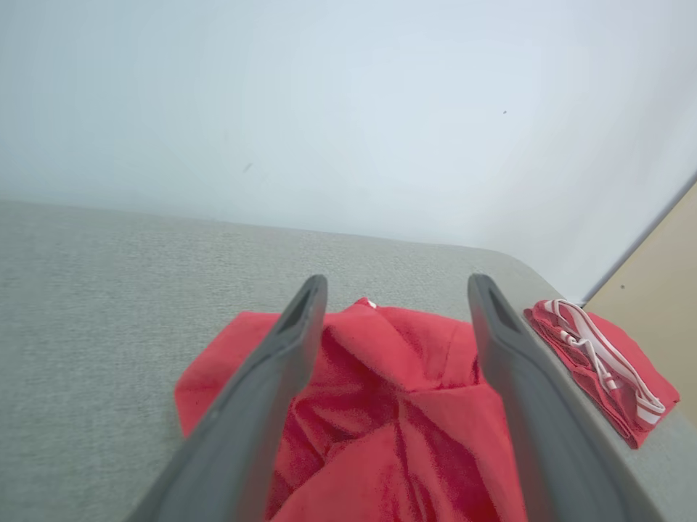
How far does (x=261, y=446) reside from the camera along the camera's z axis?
6.6 centimetres

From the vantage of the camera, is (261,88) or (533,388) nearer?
(533,388)

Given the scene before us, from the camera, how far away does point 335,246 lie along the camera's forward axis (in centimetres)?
40.7

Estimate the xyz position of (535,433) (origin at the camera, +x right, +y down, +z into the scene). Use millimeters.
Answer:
(34, 32, 59)

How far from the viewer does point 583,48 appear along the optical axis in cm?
55.7

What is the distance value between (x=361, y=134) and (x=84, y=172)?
0.348 m

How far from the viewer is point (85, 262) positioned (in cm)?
25.6

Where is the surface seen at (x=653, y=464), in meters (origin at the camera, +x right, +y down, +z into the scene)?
(0.304, 0.204, 0.295)

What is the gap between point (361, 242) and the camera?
440 millimetres

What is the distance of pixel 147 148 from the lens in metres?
0.446

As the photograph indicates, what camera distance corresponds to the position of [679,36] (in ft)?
1.971

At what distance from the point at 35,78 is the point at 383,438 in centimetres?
47.0

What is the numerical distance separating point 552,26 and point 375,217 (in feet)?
1.368

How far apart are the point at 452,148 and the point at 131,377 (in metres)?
0.560

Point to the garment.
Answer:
[393,405]

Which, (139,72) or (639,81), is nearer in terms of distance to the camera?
(139,72)

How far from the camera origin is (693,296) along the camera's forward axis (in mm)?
739

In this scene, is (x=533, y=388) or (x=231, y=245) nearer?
(x=533, y=388)
